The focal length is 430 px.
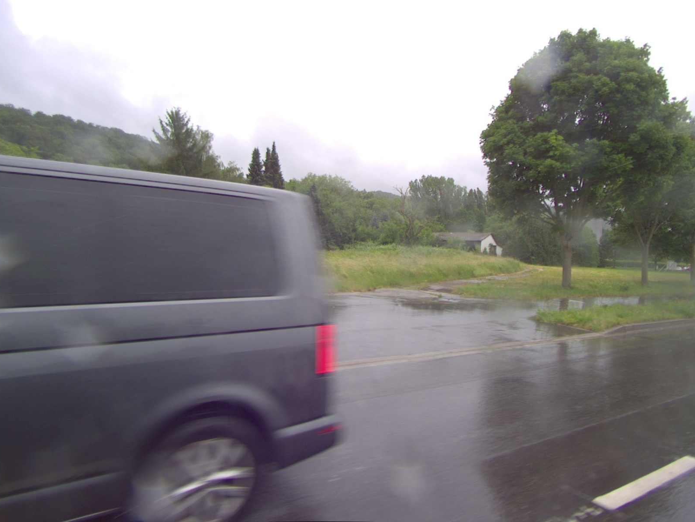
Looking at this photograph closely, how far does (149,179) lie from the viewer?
57089mm

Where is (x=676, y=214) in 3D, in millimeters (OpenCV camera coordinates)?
(21075, -2876, 28726)

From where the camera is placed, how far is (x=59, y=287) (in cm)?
187

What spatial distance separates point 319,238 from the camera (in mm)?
2821

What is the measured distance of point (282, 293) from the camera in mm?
2493

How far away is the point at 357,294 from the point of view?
2.79 meters

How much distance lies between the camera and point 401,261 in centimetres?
296

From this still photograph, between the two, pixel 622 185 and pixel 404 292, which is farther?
pixel 622 185

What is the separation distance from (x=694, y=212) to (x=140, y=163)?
54.7m

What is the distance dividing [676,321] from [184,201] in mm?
52025

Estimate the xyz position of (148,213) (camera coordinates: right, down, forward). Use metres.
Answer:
(-24.99, -5.72, 52.32)

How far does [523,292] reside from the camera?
16695 mm

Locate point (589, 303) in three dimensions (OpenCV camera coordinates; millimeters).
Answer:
(6773, 1142, 12406)

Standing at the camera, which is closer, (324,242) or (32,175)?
(324,242)

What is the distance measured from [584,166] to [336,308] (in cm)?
2237

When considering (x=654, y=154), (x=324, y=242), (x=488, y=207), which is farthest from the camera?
(x=488, y=207)

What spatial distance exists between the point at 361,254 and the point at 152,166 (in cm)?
5628

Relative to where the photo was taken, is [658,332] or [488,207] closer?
[658,332]

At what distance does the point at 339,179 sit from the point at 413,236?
16.6m

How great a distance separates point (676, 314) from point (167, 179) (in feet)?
166

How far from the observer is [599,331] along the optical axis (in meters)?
10.3

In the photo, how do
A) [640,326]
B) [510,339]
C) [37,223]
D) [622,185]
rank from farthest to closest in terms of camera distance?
[37,223] → [622,185] → [640,326] → [510,339]

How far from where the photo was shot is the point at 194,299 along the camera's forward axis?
2150mm
